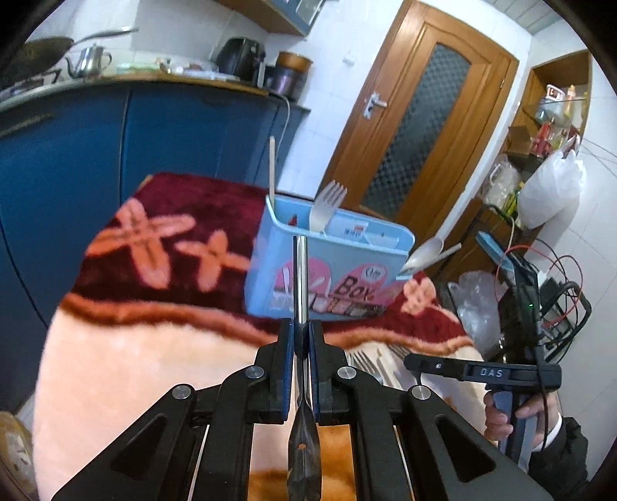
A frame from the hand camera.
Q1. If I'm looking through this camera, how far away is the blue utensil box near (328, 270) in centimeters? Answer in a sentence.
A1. The blue utensil box near (328, 270) has a depth from the camera of 21.6 centimeters.

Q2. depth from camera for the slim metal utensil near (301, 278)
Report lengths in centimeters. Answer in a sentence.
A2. Measured from the camera, the slim metal utensil near (301, 278) is 12.3 centimeters away.

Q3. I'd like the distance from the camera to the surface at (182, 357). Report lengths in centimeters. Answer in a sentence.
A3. The surface at (182, 357) sits 17.1 centimeters from the camera.

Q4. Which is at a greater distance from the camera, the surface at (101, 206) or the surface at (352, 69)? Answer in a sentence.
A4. Of the surface at (101, 206) and the surface at (352, 69), the one with the larger depth is the surface at (352, 69).

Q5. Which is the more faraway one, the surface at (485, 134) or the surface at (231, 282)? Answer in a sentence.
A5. Of the surface at (485, 134) and the surface at (231, 282), the more remote from the camera is the surface at (485, 134).

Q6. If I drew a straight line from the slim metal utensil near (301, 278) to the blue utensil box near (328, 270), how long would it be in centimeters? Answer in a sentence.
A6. Between the slim metal utensil near (301, 278) and the blue utensil box near (328, 270), the distance is 9.6 centimeters.

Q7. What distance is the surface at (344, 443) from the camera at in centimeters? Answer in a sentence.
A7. From where the picture was taken, the surface at (344, 443) is about 15.9 centimeters away.

